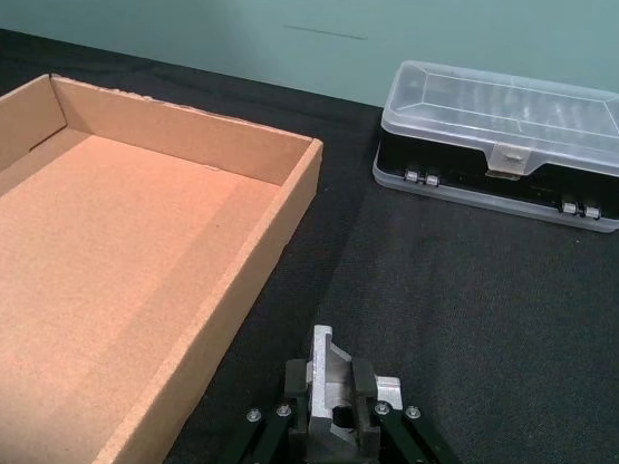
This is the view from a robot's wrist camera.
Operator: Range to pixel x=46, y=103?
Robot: I'd estimate 0.292 meters.
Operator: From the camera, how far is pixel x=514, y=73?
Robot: Its depth is about 0.555 meters.
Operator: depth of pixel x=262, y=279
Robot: Roughly 0.219 meters from the viewpoint.
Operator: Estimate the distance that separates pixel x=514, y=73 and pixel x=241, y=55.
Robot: 0.391 meters or so.
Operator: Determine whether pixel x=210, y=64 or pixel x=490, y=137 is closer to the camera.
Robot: Pixel x=490, y=137 is in front.
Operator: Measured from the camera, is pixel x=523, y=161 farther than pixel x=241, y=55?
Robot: no
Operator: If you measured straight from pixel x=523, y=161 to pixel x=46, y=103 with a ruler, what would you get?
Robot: Just about 0.309 meters.
